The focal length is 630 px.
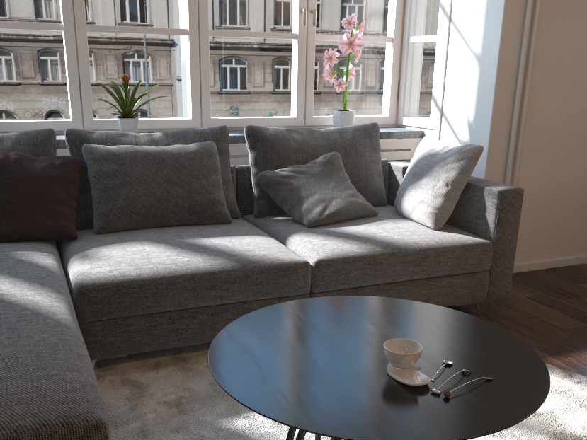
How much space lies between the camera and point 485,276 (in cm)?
302

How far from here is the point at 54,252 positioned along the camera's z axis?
266 centimetres

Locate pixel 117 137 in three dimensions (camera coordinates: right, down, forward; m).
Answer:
(-0.87, -0.40, 3.13)

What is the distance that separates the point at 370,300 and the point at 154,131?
7.35 ft

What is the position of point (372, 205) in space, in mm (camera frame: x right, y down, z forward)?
(453, -81, 3612)

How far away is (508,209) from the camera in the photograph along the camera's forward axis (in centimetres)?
299

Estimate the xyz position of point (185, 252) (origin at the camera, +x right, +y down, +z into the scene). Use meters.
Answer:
(-0.45, 0.14, 2.60)

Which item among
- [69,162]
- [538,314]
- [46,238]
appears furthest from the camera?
[538,314]

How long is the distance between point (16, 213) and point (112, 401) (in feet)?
3.32

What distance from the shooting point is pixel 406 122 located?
4.30 meters

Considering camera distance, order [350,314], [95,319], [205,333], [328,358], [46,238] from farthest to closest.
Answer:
[46,238]
[205,333]
[95,319]
[350,314]
[328,358]

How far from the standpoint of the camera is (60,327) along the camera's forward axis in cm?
182

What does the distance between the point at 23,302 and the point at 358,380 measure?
3.84 feet

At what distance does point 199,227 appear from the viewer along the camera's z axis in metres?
3.01

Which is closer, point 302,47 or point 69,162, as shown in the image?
point 69,162

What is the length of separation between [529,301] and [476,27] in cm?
155

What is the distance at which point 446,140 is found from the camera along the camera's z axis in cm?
393

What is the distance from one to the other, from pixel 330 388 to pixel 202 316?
1168 millimetres

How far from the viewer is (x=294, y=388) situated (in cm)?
139

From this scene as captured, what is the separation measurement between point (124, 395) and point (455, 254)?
1603mm

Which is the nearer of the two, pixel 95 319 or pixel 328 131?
pixel 95 319

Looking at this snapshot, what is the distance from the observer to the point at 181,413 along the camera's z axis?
2.13 m

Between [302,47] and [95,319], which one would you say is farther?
[302,47]
